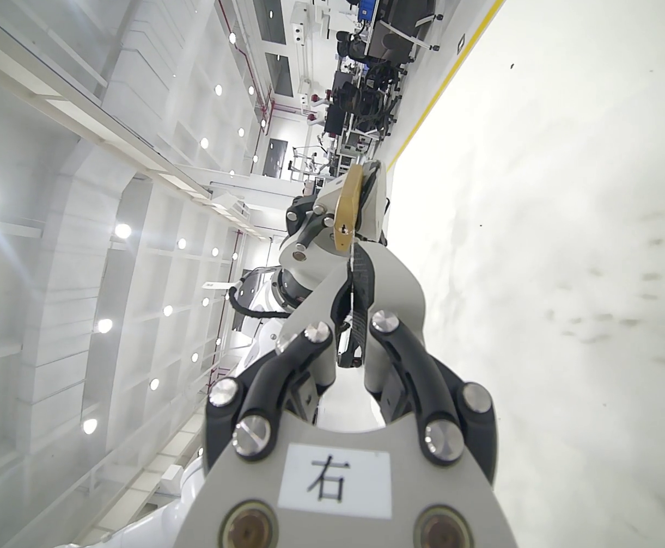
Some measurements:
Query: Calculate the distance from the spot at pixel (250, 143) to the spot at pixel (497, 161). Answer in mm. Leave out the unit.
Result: 6933
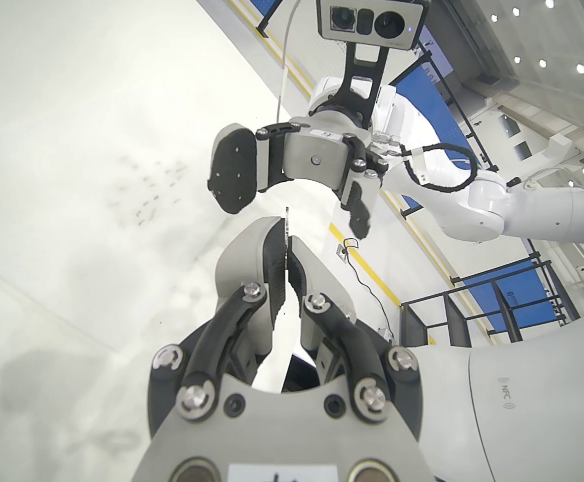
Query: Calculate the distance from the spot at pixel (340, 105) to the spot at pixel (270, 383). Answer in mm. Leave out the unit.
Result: 321
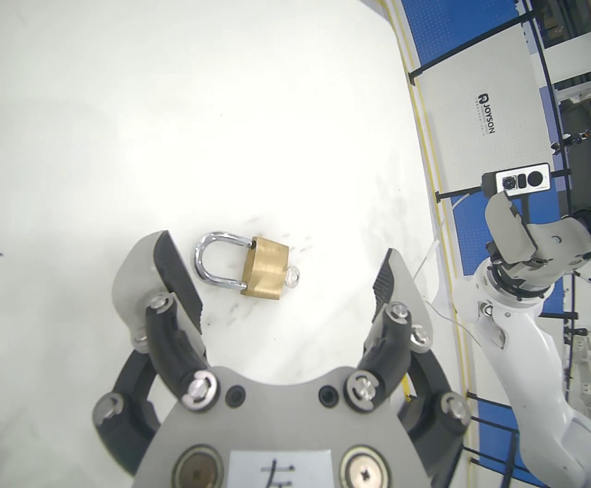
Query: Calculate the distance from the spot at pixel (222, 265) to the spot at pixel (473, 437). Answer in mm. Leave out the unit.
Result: 5044
